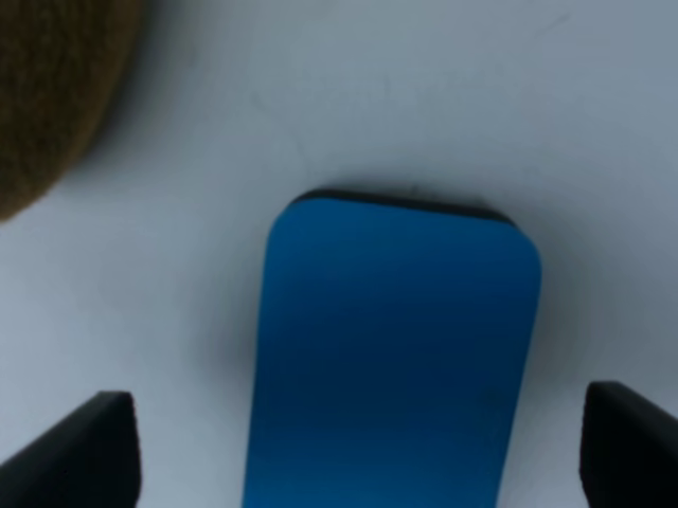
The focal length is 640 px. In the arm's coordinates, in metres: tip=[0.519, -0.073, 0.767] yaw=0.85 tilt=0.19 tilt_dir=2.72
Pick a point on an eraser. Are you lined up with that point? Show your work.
Eraser: at (392, 350)
Where the gripper would land: (355, 373)
Gap right in the picture ≈ 0.008 m
Gap up in the picture ≈ 0.006 m
Picture right, in the arm's axes = (cos(yaw), sin(yaw)) = (cos(0.85), sin(0.85)) = (0.660, 0.751)
Picture up, in the arm's axes = (-sin(yaw), cos(yaw)) = (-0.751, 0.660)
Move = gap right × picture right + gap up × picture up = 0.008 × (0.660, 0.751) + 0.006 × (-0.751, 0.660) = (0.001, 0.010) m
Goal = tip + move = (0.519, -0.073) + (0.001, 0.010) = (0.520, -0.063) m
Distance to move = √(0.001² + 0.010²) = 0.010 m
Lined up (within 0.02 m)? 0.010 < 0.02, so yes
